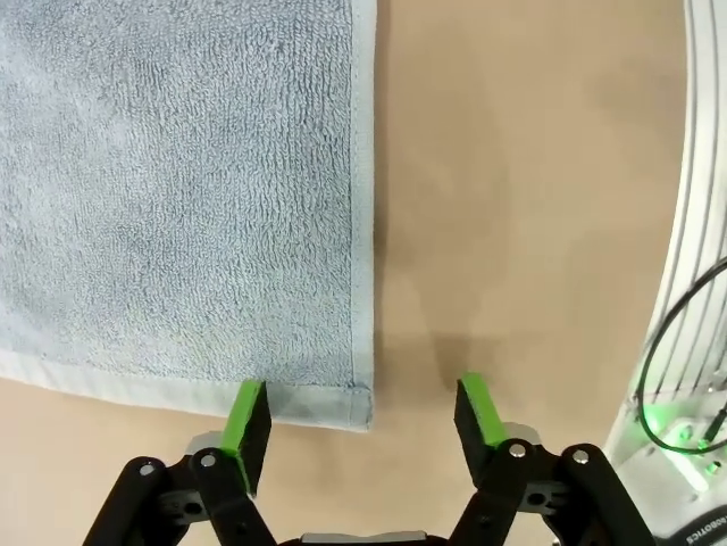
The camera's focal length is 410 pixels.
* **the point at (214, 366) depth from viewpoint:** 15 cm
* **the point at (596, 209) depth (from camera):** 13 cm
* **estimated depth of the point at (217, 24):** 11 cm
* **the point at (648, 456) vs the point at (14, 222) nearer camera:** The point at (14, 222)
